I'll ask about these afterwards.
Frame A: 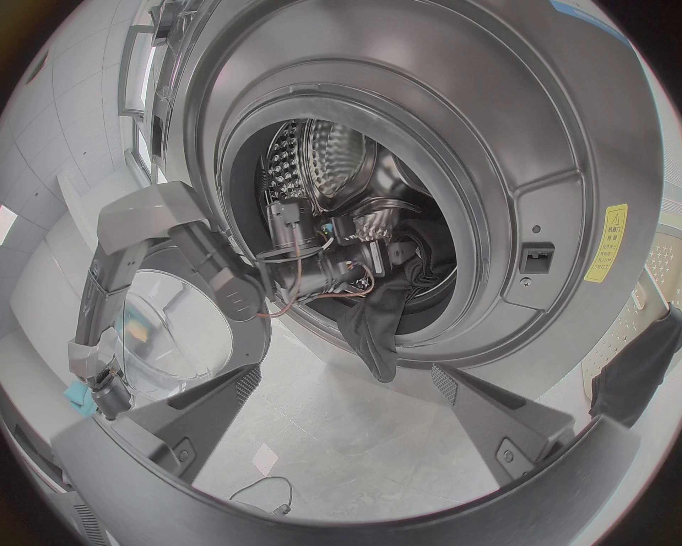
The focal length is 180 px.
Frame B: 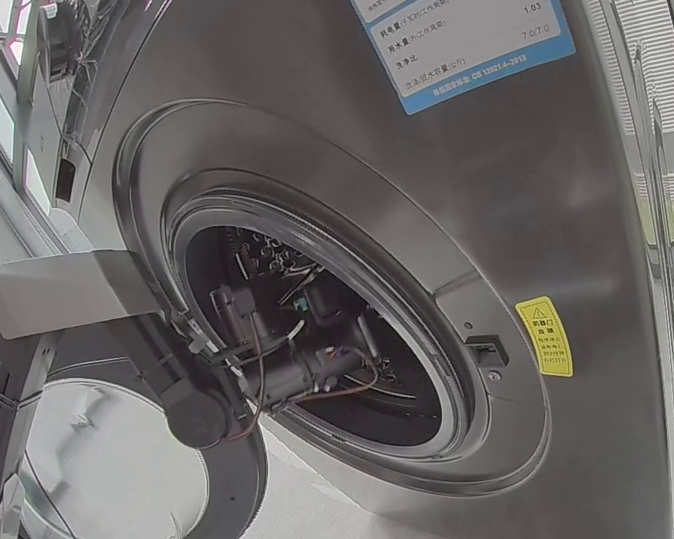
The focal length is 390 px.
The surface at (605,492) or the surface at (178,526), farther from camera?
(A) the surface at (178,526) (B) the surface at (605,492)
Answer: A
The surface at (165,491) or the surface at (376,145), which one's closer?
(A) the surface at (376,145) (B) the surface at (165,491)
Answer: A
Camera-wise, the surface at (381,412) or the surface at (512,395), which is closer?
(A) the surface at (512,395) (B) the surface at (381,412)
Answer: A
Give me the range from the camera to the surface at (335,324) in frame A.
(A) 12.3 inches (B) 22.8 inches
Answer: A
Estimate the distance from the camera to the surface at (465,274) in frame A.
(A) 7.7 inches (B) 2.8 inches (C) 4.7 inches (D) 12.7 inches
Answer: C
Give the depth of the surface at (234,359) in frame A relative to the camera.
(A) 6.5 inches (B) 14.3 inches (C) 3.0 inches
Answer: B
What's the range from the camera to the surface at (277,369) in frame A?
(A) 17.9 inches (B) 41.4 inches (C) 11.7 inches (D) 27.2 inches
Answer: D
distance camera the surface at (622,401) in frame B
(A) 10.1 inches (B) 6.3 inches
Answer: B
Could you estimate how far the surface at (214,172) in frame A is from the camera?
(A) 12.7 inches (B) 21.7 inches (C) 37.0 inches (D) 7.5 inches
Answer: D
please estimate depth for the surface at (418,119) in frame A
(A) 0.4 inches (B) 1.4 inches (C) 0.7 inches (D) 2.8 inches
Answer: D
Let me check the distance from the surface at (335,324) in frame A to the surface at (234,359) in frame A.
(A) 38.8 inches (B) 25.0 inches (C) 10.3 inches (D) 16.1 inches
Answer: C
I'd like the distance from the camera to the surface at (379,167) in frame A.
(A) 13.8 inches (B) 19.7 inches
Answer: A
